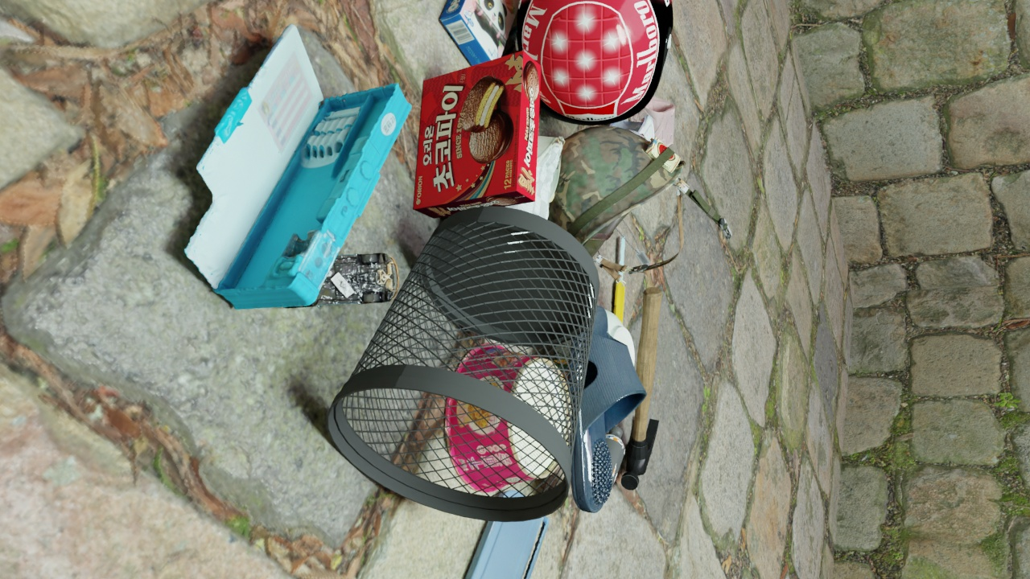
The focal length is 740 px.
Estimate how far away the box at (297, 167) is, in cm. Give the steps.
Opposite edges: (342, 94), (236, 309)
True size parallel to the image plane ~ 19.4 cm
Size in the image = sqrt((342 - 236)**2 + (309 - 94)**2) = 240 px
Depth = focal length * true size / size in the image = 740 * 19.4 / 240 = 59.8 cm
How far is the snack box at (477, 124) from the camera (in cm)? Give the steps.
Opposite edges: (478, 64), (478, 207)
True size parallel to the image plane ~ 15.3 cm
Size in the image = 207 - 64 = 143 px
Depth = focal length * true size / size in the image = 740 * 15.3 / 143 = 79.2 cm
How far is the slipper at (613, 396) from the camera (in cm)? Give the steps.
Opposite edges: (617, 317), (585, 511)
True size parallel to the image plane ~ 24.9 cm
Size in the image = sqrt((617 - 585)**2 + (511 - 317)**2) = 197 px
Depth = focal length * true size / size in the image = 740 * 24.9 / 197 = 93.5 cm
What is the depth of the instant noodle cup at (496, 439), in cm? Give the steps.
Opposite edges: (496, 342), (496, 493)
True size parallel to the image plane ~ 17.8 cm
Size in the image = 493 - 342 = 151 px
Depth = focal length * true size / size in the image = 740 * 17.8 / 151 = 87.2 cm
